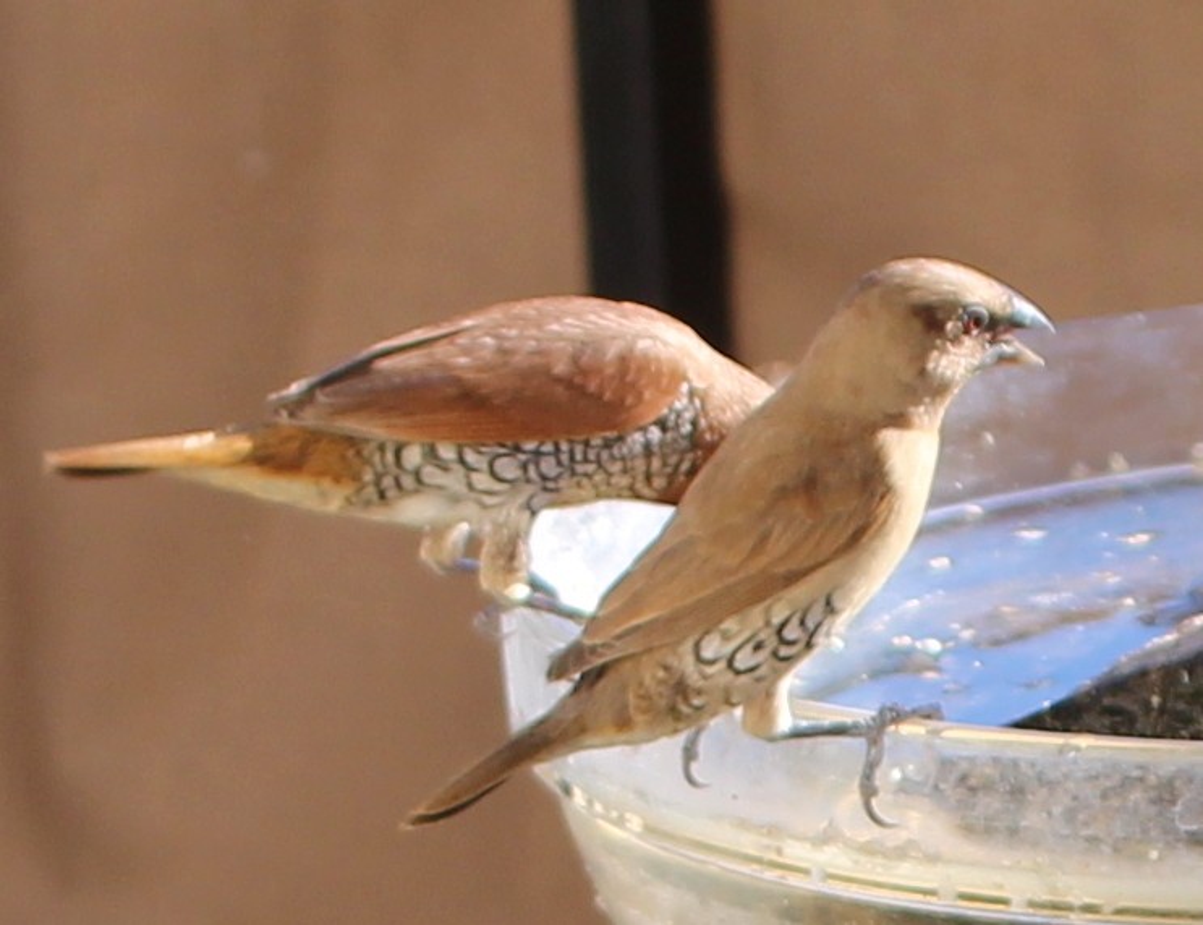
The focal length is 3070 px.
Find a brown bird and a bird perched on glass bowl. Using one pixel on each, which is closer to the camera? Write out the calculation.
Brown bird: at (478, 428), depth: about 43.6 cm
Bird perched on glass bowl: at (777, 530), depth: about 38.5 cm
Comparison: 38.5 < 43.6
Answer: bird perched on glass bowl
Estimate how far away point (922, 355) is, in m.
0.392
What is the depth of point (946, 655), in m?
0.483
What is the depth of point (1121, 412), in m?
0.543
